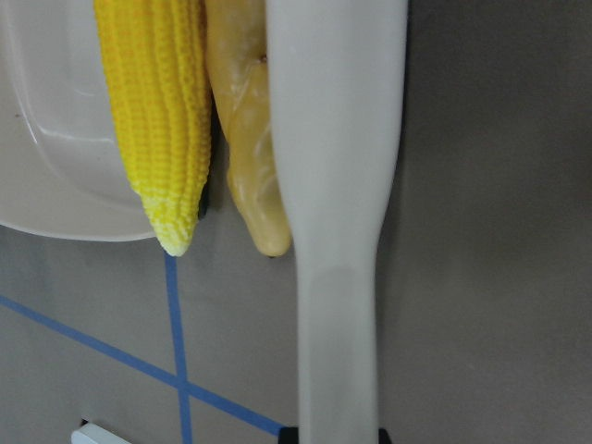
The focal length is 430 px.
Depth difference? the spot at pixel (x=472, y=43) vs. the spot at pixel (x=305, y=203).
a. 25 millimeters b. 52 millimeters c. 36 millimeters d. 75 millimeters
a
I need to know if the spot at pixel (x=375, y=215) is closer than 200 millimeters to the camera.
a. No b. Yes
b
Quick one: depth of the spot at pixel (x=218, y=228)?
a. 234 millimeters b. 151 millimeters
a
